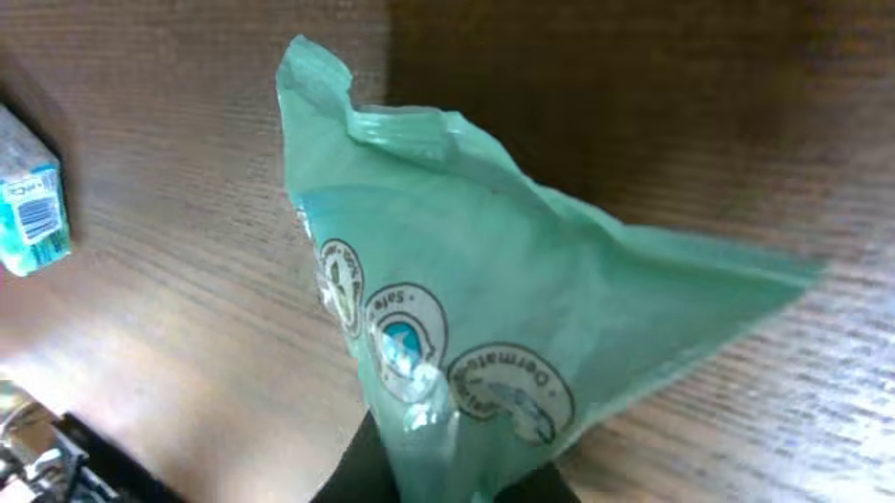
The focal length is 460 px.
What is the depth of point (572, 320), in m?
0.062
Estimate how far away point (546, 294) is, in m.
0.063
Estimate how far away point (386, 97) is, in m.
0.089
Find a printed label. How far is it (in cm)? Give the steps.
Pixel: (501, 377)
Opposite edges: (454, 362), (573, 415)
Apparent size = √((573 − 454)² + (415 − 362)²) = 130 px
Actual size ≈ 1.7 cm
Distance from the camera = focal length × actual size / apparent size = 460 × 1.7 / 130 = 6.0 cm
